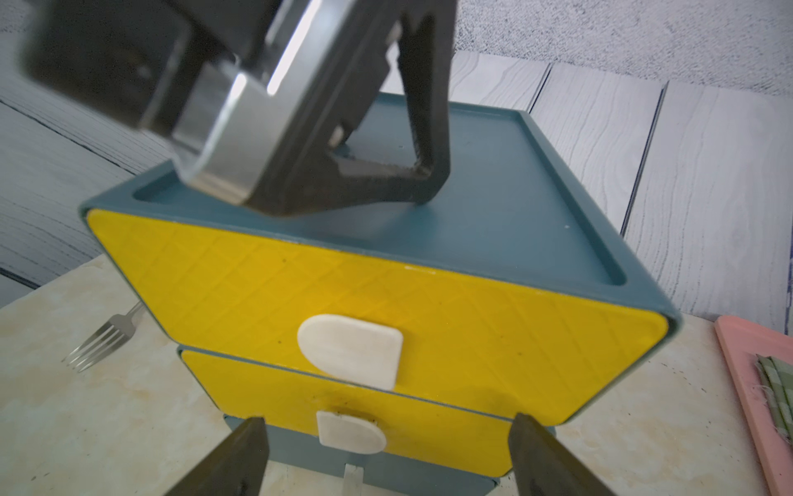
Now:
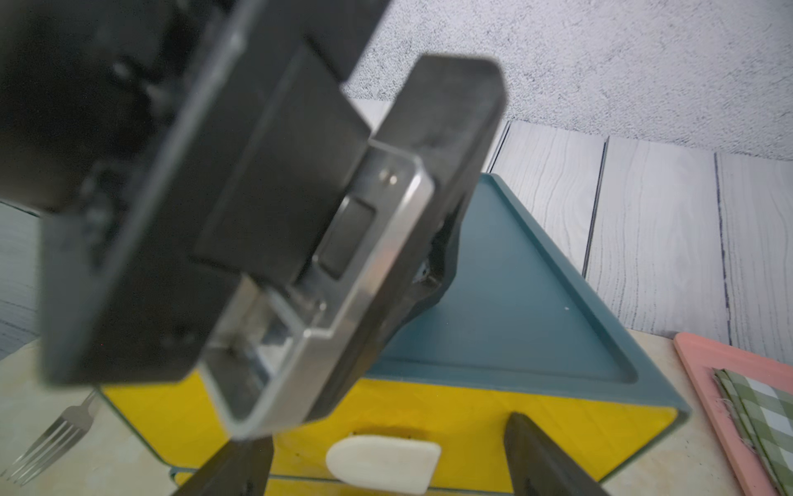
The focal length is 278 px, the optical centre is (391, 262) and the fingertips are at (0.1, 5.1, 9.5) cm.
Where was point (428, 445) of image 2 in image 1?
[390, 330]
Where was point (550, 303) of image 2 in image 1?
[551, 221]
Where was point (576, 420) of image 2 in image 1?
[551, 329]
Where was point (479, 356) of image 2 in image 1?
[460, 251]
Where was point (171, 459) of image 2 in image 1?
[176, 334]
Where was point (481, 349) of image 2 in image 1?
[463, 246]
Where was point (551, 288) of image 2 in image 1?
[555, 208]
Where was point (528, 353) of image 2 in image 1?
[512, 255]
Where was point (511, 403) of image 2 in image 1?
[479, 300]
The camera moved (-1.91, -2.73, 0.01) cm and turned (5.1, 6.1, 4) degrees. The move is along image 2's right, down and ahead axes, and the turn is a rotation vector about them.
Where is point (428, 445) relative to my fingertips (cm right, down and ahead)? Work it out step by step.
Same point in image 1: (390, 330)
Lens distortion: small
With the camera's turn undone = (390, 330) rotated by (-5.1, -6.1, -4) degrees = (366, 358)
Parallax in y = 358 - 445 = -87 px
Pixels from centre = 358 - 262 = 96 px
Depth = (focal length * move down - pixels from centre * move ahead) / parallax = (278 * (-2.73) - 96 * 0.01) / (-87) = (-758.94 - 0.96) / (-87) = -759.9 / (-87) = 8.7 cm
Right of the camera ≈ 1.2 cm
Down from the camera ≈ 5.3 cm
Offset = (right, down, depth) - fingertips = (1.2, 5.3, 8.7) - (0.1, 5.1, 9.5) = (1.1, 0.2, -0.8) cm
Between the fingers? yes
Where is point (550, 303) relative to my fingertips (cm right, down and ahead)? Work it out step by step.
Same point in image 1: (551, 221)
Lens distortion: small, but non-square pixels can throw off triangulation
Depth by eye ≈ 12.4 cm
Right of the camera = (x - centre x) * depth / focal length = (550 - 391) * 12.4 / 278 = 7.1 cm
Down from the camera = (y - centre y) * depth / focal length = (303 - 262) * 12.4 / 278 = 1.8 cm
Offset = (right, down, depth) - fingertips = (7.1, 1.8, 12.4) - (0.1, 5.1, 9.5) = (7.0, -3.3, 2.9) cm
Between the fingers? no
